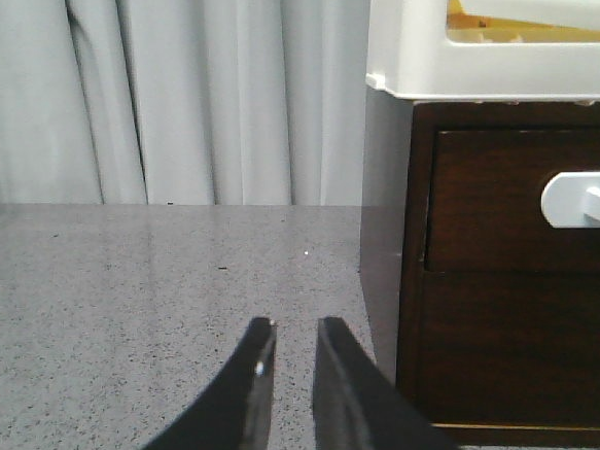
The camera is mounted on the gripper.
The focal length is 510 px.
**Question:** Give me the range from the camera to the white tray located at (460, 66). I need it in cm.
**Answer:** 25.1 centimetres.

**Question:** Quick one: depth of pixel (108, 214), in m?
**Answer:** 0.797 metres.

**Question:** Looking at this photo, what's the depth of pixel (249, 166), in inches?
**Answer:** 32.2 inches.

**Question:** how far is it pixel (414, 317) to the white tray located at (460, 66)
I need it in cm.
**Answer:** 14.3 centimetres.

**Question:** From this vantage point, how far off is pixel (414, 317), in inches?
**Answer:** 11.9 inches.

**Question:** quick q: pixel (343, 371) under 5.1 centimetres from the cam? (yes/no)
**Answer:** No.

